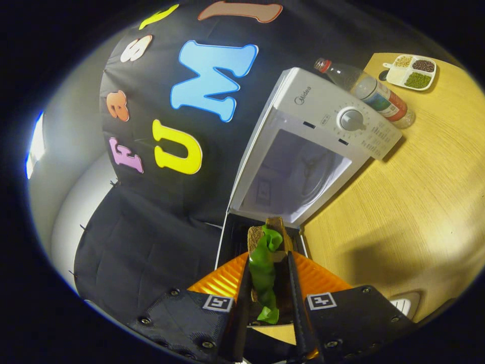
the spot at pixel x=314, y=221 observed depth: 42 cm.
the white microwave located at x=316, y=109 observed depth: 19 cm.
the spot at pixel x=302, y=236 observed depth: 45 cm.
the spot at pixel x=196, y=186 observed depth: 96 cm.
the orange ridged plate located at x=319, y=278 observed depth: 8 cm.
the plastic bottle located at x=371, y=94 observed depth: 16 cm.
